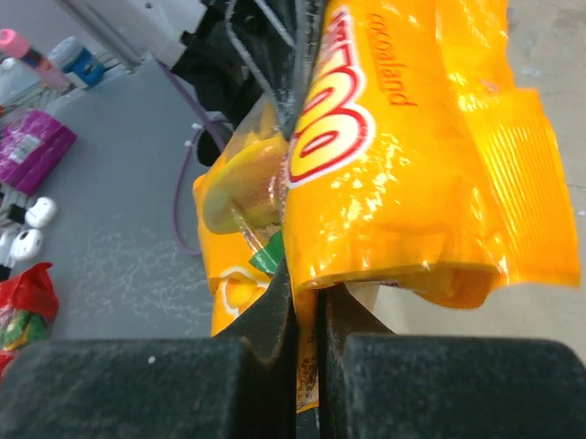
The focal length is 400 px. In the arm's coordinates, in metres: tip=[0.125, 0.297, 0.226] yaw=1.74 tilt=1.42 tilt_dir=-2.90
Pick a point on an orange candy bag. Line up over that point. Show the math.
Orange candy bag: at (403, 165)
Spot straight below the gripper: (424, 361)
Error right in the picture ≈ 0.048 m (measured parallel to the ground, though from here the point appears left of the landing spot)
Error up in the picture ≈ -0.001 m
Picture right, in the arm's axes = (cos(yaw), sin(yaw)) = (cos(1.74), sin(1.74)) = (-0.168, 0.986)
Picture up, in the arm's axes = (-sin(yaw), cos(yaw)) = (-0.986, -0.168)
Move = error right × picture right + error up × picture up = 0.048 × (-0.168, 0.986) + (-0.001) × (-0.986, -0.168) = (-0.007, 0.047) m
Target = tip + move = (0.125, 0.297) + (-0.007, 0.047) = (0.118, 0.344) m
Distance to move = √((-0.007)² + 0.047²) = 0.048 m
Lined up already (within 0.02 m)? 0.048 ≥ 0.02, so no
